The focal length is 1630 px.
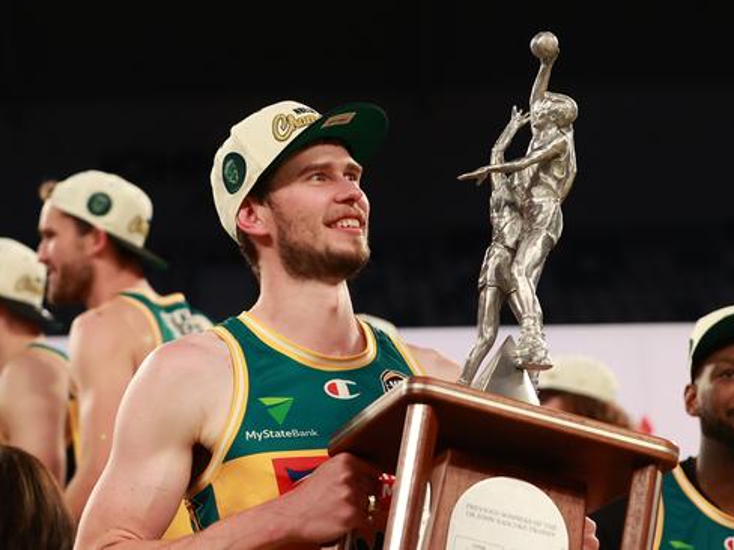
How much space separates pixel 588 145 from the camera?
7773mm

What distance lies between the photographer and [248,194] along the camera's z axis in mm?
2746

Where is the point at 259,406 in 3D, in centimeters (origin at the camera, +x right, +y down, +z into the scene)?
(-17, 20, 253)

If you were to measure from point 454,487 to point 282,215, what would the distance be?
0.72m

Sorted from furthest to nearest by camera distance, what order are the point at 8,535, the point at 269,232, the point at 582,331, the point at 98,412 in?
the point at 582,331
the point at 98,412
the point at 8,535
the point at 269,232

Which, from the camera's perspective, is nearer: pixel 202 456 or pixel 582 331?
pixel 202 456

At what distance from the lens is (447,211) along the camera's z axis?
25.6 ft

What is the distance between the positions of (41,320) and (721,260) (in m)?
3.36

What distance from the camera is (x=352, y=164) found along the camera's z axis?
2729mm

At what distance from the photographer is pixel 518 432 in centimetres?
209

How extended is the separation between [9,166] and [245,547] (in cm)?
615

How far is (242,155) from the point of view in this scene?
8.95 feet

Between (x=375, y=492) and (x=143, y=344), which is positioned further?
(x=143, y=344)

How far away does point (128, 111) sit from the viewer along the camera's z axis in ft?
26.5

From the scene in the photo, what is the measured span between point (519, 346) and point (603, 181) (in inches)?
216

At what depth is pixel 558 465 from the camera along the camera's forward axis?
2.20m

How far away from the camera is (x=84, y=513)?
2.52m

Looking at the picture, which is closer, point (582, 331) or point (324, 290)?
point (324, 290)

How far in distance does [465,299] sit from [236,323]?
16.4ft

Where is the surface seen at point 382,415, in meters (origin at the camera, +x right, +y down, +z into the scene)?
(0.02, 0.18, 2.10)

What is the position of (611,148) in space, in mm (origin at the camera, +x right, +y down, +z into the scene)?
(1169, -608, 7789)

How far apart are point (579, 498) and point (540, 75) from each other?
2.11ft

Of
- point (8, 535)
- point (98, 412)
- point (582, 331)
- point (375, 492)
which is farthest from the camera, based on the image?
point (582, 331)
